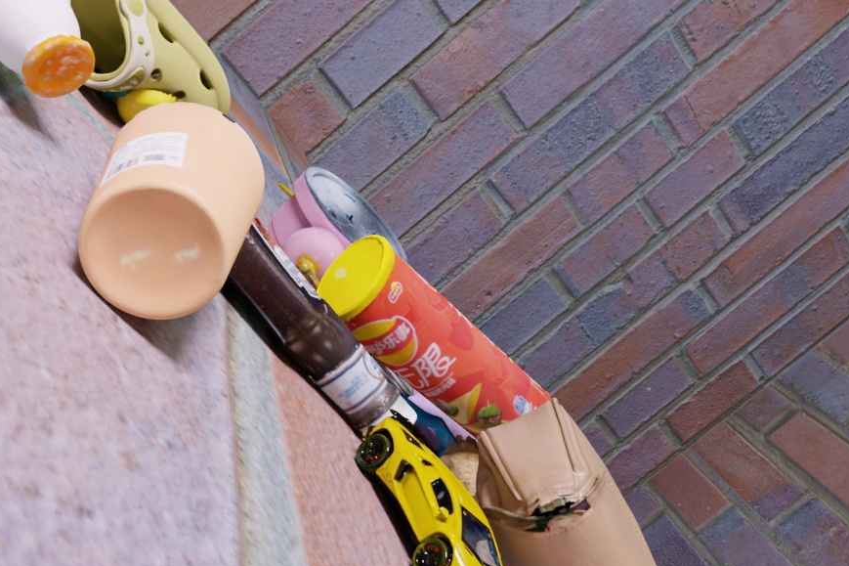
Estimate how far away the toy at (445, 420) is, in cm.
80.7
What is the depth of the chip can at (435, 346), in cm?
68.6
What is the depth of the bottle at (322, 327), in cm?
57.3
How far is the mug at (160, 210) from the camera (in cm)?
40.6
